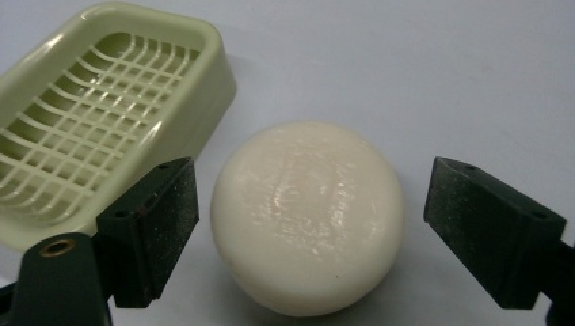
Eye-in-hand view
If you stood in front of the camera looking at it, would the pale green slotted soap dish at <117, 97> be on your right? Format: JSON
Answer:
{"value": "yes"}
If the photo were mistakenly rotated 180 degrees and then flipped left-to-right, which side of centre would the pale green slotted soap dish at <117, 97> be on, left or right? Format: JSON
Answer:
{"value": "left"}
